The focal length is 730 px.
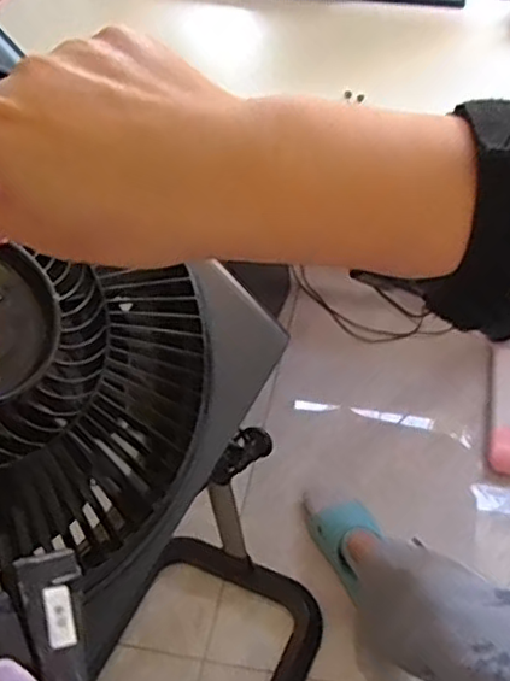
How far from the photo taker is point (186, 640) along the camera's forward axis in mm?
1075

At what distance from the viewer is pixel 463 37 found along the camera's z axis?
33.69 inches

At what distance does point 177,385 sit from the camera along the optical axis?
476 mm

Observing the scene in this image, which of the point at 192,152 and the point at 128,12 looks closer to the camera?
the point at 192,152

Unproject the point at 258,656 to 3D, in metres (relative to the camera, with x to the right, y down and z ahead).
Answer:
(0.005, 0.462, 1.056)

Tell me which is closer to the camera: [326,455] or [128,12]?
[128,12]

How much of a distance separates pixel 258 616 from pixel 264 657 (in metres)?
0.058

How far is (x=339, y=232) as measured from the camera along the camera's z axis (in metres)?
0.219

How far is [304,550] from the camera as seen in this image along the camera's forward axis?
3.786 feet

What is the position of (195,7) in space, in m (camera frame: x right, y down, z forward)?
(-0.073, -0.417, 0.937)

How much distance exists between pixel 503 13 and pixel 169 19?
0.406 metres

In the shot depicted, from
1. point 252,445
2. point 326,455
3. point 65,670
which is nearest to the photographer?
point 65,670

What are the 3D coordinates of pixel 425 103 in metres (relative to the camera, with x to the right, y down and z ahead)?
(0.198, -0.275, 0.848)

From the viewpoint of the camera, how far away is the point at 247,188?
0.218 meters

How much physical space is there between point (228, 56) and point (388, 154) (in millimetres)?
765

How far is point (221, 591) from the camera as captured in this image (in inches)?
43.41

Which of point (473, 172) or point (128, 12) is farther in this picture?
point (128, 12)

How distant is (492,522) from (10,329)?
0.963 metres

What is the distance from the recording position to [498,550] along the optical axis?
3.825 feet

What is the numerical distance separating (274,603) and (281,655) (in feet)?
0.244

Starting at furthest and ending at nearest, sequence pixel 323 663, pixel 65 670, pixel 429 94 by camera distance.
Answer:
pixel 323 663
pixel 429 94
pixel 65 670

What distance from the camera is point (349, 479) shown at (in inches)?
49.82

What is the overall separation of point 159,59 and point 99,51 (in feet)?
0.062
